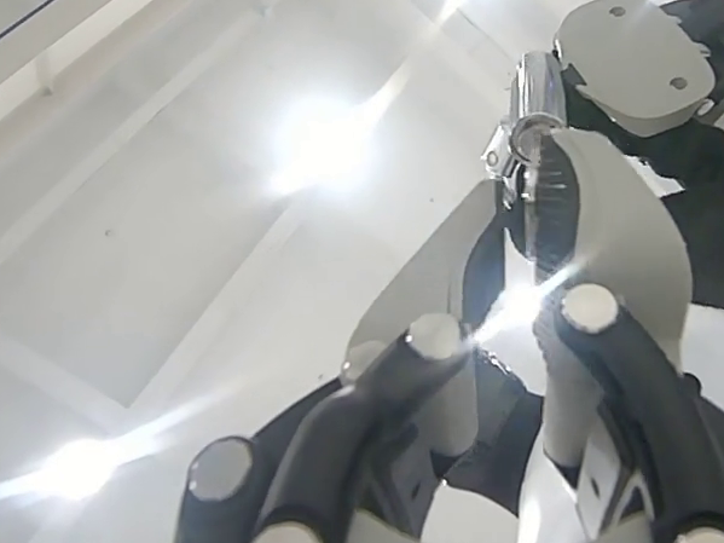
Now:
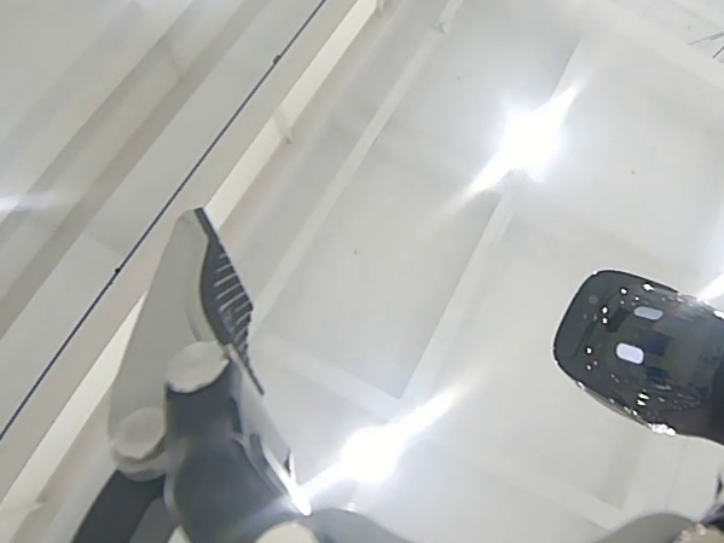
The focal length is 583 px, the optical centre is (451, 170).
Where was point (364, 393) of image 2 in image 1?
[85, 398]
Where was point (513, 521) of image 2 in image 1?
out of view
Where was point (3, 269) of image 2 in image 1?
out of view
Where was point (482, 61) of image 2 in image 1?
[300, 56]
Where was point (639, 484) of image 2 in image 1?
hidden
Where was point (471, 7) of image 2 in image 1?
out of view
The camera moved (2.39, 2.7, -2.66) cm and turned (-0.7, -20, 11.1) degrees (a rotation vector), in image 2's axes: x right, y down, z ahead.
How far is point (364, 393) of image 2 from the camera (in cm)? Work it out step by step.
Same point in image 1: (85, 398)
Lens distortion: too large to triangulate
Depth ≈ 329.4 cm
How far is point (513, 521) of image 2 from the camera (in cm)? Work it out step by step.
Same point in image 1: out of view, so can't triangulate
Depth ≈ 314.6 cm
